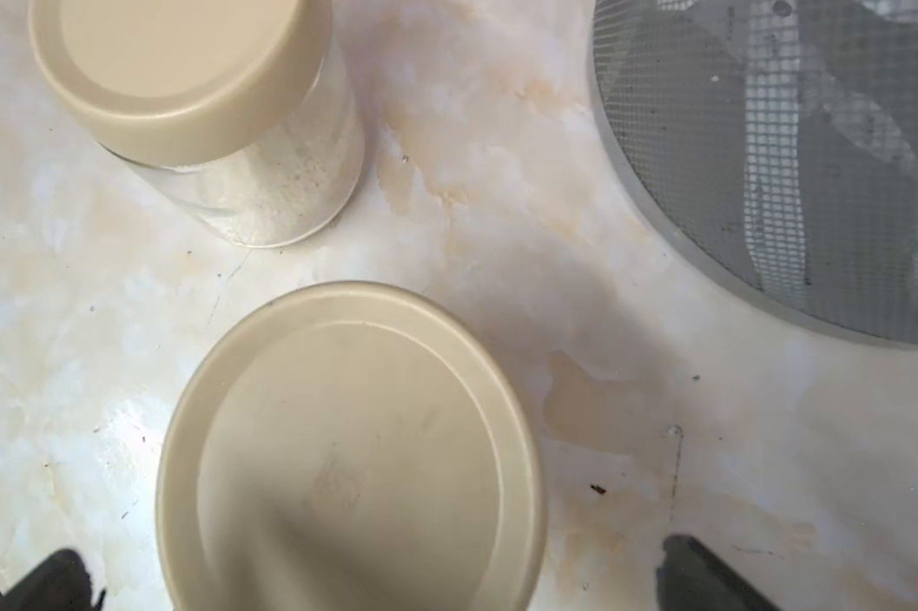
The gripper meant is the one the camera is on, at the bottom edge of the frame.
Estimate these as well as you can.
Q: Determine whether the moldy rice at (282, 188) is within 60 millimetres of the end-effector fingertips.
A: no
